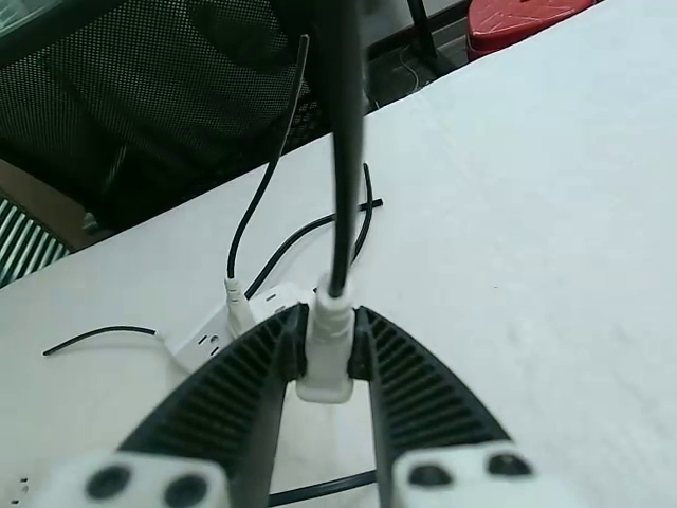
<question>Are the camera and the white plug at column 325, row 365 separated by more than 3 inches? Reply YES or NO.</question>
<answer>YES.</answer>
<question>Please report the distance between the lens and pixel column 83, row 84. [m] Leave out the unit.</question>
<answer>0.547</answer>
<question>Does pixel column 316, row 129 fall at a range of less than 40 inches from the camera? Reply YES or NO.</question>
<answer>YES.</answer>
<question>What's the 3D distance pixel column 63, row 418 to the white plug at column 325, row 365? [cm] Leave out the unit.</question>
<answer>29.4</answer>
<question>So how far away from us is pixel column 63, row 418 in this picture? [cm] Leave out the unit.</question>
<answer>33.2</answer>
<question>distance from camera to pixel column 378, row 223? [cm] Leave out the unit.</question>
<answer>33.5</answer>
